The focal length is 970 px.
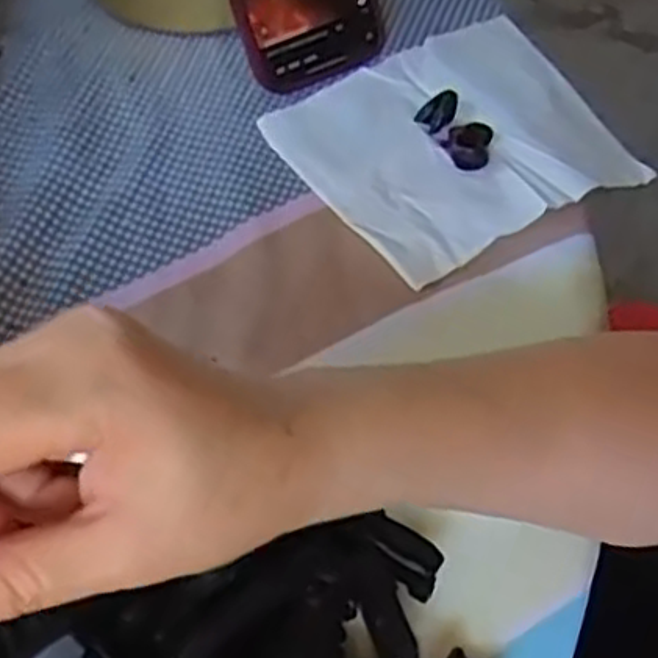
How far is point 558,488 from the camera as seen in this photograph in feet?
1.041

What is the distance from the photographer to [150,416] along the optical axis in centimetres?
23.5

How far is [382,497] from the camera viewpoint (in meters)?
0.287

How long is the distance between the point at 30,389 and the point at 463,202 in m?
0.274

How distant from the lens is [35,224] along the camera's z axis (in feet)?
1.550

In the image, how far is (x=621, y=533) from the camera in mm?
340

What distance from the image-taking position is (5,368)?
235 mm

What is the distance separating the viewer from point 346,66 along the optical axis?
525 millimetres

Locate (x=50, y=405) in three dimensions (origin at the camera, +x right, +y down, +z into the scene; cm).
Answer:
(-6.3, 1.8, 22.8)

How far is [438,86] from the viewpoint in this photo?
20.12 inches

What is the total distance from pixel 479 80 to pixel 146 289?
0.669 feet

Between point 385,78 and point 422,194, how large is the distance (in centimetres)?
9.2

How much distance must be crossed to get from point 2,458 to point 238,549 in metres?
0.066

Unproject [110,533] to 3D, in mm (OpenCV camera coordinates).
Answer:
(-53, 50, 241)

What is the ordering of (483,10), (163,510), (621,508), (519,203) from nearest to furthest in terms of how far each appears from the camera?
(163,510) < (621,508) < (519,203) < (483,10)

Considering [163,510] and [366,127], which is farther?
[366,127]

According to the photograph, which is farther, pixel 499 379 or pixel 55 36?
pixel 55 36

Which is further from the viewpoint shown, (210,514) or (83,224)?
(83,224)

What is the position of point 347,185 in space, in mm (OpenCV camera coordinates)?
(9, -68, 466)

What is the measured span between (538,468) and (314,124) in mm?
244

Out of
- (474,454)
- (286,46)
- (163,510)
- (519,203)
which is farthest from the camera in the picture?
(286,46)

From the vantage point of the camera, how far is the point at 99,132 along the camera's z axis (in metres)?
0.507

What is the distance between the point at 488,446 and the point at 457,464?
0.037 feet
